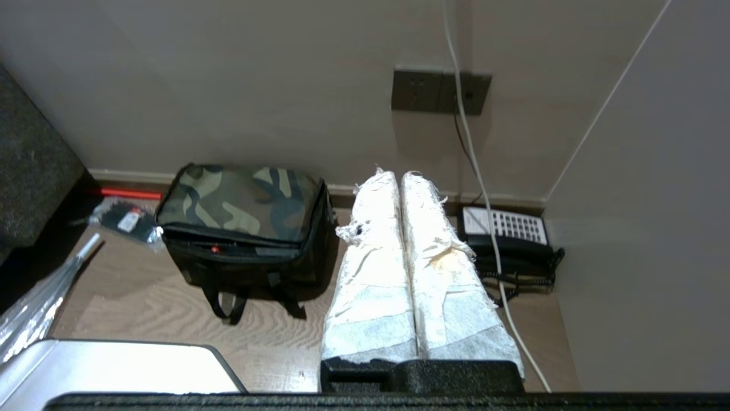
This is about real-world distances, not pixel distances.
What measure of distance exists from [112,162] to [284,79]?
554 millimetres

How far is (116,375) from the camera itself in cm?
48.5

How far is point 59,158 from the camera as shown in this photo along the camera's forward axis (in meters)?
0.837

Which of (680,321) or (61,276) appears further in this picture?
(61,276)

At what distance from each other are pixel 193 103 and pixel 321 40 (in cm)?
32.0

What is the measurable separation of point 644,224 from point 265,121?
72.4cm

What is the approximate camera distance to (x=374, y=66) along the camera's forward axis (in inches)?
26.49

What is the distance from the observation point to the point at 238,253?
71.3 cm

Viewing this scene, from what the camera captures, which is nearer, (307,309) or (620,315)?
(620,315)

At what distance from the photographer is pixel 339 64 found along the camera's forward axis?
676 mm

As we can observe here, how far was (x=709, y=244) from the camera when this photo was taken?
463 millimetres

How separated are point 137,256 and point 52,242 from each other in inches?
8.39

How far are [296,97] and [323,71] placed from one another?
0.087 meters

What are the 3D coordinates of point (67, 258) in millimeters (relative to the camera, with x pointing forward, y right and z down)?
(868, -713, 119)

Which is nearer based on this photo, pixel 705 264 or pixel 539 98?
pixel 705 264

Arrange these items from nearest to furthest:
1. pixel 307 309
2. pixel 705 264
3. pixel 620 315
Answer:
pixel 705 264 → pixel 620 315 → pixel 307 309

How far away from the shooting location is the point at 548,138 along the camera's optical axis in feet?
2.537

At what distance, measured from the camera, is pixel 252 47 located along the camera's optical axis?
25.96 inches

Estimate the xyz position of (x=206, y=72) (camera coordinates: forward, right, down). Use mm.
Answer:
(706, -309, -262)

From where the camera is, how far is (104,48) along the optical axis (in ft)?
2.233

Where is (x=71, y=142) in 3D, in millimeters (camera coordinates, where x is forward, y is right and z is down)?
(884, -716, -158)

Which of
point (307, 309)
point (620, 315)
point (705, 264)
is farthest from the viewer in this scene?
point (307, 309)

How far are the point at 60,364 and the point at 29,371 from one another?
3.8cm
